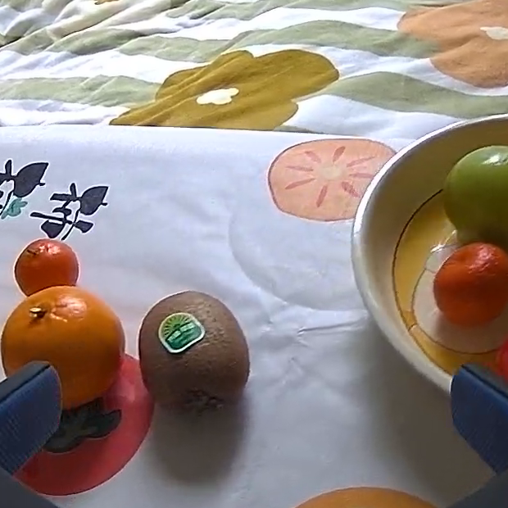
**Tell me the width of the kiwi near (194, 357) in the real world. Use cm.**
4.8 cm

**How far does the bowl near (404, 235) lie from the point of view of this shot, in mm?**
319 mm

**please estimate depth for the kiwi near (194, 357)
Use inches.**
10.0 in

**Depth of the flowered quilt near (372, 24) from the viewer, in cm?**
87.2 cm

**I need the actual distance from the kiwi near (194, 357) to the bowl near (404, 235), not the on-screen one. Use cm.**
13.3 cm

